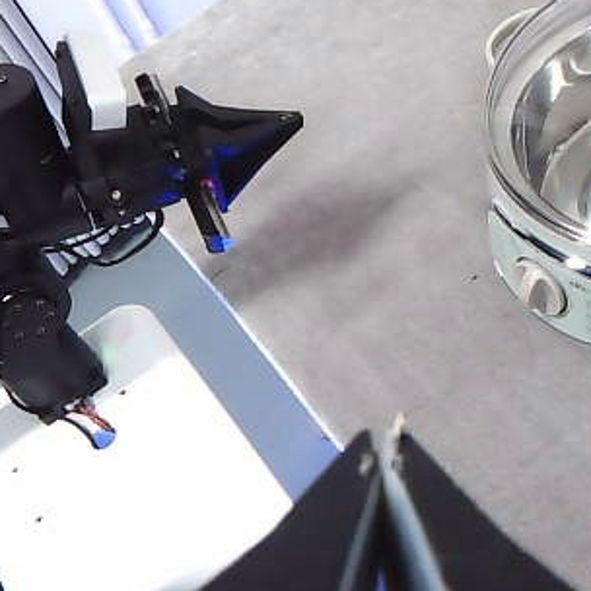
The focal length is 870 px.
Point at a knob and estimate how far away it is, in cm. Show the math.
Position in the image: (543, 294)
Opposite edges: (515, 267), (561, 312)
Span in the image = sqrt((561 - 515)^2 + (312 - 267)^2) = 64 px
Physical span: about 3.7 cm
Distance from the camera = focal length * physical span / span in the image = 870 * 3.7 / 64 = 50.3 cm
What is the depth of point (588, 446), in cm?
54.1
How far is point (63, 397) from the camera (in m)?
0.632
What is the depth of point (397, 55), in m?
0.803
